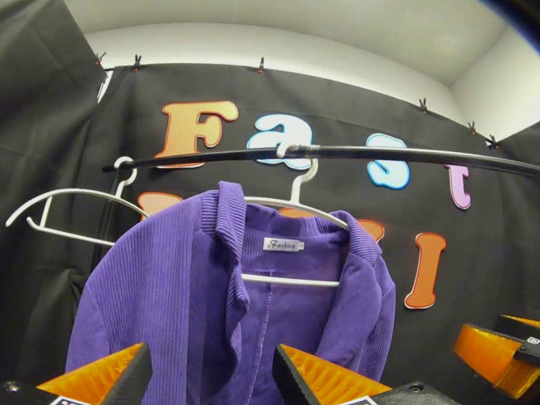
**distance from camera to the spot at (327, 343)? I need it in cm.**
27.4

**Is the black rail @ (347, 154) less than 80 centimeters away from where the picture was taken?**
yep

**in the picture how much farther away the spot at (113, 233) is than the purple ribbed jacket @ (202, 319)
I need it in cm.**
56.7

